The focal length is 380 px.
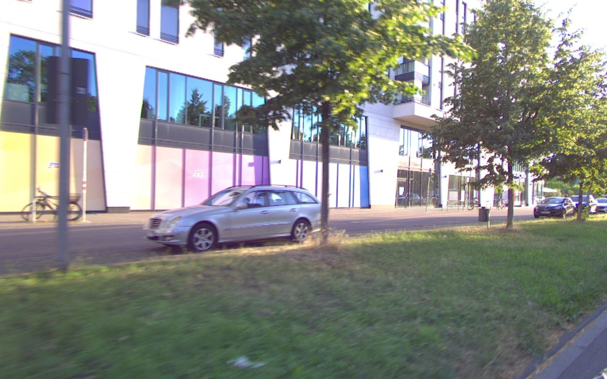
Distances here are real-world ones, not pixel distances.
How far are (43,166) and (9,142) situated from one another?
1.43 metres

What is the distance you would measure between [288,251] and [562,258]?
5.61 meters

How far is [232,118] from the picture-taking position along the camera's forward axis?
680 centimetres

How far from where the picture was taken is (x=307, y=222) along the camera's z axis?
1012cm

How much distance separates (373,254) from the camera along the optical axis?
762 cm

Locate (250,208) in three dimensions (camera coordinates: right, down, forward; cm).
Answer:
(-124, 42, 891)

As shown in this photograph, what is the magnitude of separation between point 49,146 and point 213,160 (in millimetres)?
7626

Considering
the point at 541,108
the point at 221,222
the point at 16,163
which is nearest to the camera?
the point at 221,222

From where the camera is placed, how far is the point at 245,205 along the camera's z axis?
8.63 meters

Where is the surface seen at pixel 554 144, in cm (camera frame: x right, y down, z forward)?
(812, -140, 1273)

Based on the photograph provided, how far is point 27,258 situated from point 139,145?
11.8m

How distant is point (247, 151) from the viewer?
2232cm

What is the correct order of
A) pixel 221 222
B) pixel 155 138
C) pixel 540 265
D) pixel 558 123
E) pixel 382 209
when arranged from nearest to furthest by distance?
pixel 540 265 < pixel 221 222 < pixel 558 123 < pixel 155 138 < pixel 382 209

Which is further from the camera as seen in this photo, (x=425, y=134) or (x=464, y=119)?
(x=425, y=134)

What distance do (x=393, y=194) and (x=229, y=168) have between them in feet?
51.6

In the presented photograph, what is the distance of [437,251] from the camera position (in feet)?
27.4

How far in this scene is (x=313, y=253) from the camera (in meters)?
7.51

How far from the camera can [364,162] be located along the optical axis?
2957cm

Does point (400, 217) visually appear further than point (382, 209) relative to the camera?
No

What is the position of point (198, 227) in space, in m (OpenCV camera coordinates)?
(-2.20, 0.76, 7.91)

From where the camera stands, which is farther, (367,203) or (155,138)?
(367,203)

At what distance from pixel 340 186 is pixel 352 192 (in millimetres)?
1265

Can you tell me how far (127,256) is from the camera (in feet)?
24.4
